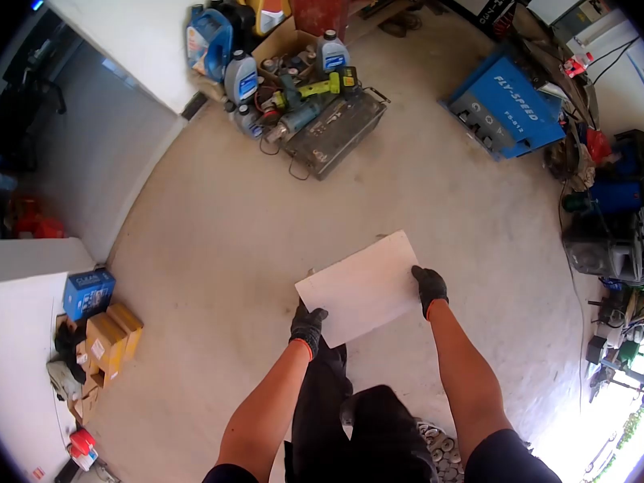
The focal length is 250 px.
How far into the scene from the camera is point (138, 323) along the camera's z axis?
39.32 inches

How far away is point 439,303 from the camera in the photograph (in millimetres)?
478

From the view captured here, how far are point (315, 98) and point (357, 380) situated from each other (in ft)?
4.086

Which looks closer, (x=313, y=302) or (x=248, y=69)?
(x=313, y=302)

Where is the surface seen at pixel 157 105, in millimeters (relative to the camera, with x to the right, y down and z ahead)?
(-863, -716, 930)

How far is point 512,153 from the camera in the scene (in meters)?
0.948

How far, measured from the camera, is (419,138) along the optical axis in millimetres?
1067

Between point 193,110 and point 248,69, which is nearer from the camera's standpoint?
point 248,69

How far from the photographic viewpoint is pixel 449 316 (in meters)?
0.439

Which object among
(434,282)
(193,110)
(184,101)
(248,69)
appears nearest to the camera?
(434,282)

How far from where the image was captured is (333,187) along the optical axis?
105.0 centimetres

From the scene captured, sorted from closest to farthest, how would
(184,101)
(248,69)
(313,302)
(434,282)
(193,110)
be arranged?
(434,282)
(313,302)
(248,69)
(184,101)
(193,110)

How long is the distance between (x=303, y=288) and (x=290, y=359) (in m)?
0.193

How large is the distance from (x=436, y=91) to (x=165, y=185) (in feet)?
4.735

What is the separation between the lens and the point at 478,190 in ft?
3.476

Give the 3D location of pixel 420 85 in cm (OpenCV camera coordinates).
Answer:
(48.6, -78.5, 98.1)

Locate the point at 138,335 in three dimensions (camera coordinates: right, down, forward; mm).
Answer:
(-987, 496, 985)

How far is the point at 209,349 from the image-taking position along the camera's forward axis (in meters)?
0.980

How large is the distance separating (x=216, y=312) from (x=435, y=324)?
920 mm

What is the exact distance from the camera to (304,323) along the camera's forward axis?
1.653ft

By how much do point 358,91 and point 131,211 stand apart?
4.115 feet

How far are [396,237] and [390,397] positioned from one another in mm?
462
